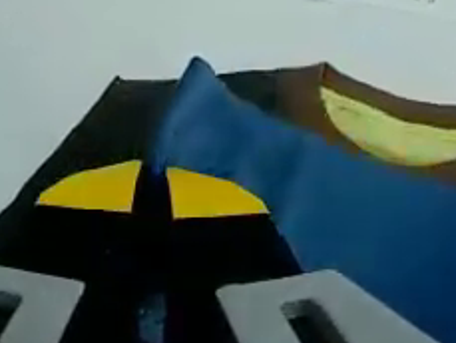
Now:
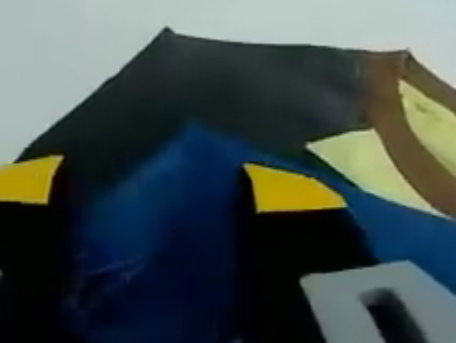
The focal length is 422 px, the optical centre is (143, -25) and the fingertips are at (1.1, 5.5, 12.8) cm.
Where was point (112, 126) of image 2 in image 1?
[83, 168]
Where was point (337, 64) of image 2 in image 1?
[264, 84]
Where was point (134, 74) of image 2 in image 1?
[95, 121]
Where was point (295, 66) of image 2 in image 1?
[230, 91]
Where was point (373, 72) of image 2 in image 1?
[296, 86]
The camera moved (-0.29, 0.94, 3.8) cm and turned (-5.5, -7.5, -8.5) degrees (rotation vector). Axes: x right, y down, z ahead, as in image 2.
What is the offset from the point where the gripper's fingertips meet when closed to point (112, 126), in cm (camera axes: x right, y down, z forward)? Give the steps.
In image 1: (83, 168)
Lens distortion: too large to triangulate
Estimated depth ≈ 16.5 cm
Right of the camera ≈ -1.3 cm
Down from the camera ≈ 6.2 cm
Offset = (right, down, depth) - fingertips = (-1.3, 6.2, 16.5) - (1.1, 5.5, 12.8) = (-2.4, 0.7, 3.7) cm
Between the fingers? no
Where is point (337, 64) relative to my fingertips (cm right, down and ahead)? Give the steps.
In image 1: (264, 84)
Lens distortion: too large to triangulate
Estimated depth ≈ 18.3 cm
Right of the camera ≈ 9.2 cm
Down from the camera ≈ 4.2 cm
Offset = (right, down, depth) - fingertips = (9.2, 4.2, 18.3) - (1.1, 5.5, 12.8) = (8.1, -1.3, 5.5) cm
Between the fingers? no
